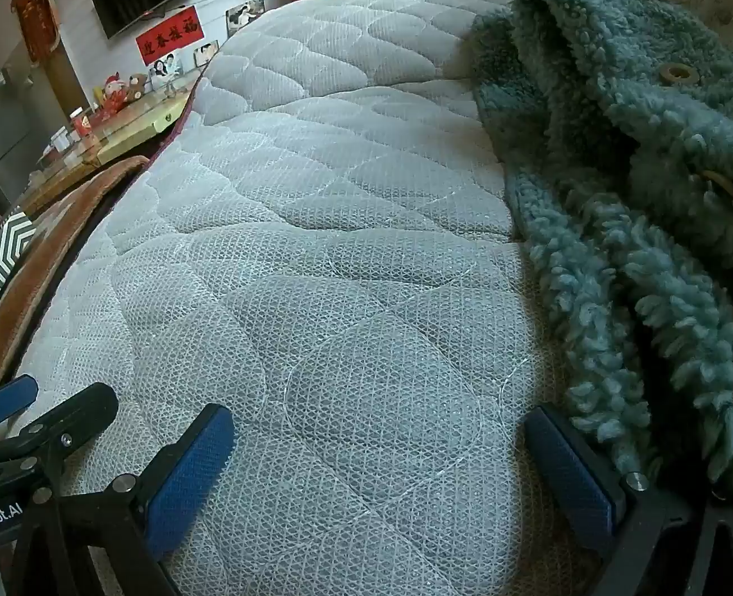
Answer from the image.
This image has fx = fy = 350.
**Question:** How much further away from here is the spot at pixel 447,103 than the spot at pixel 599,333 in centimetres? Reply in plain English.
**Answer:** Approximately 19.2 centimeters.

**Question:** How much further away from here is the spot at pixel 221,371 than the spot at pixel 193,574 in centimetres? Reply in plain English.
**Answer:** Approximately 4.7 centimeters.

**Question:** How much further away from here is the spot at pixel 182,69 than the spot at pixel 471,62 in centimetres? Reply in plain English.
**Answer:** Approximately 126.4 centimeters.

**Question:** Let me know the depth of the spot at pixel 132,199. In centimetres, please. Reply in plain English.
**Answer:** I'd estimate 25.4 centimeters.

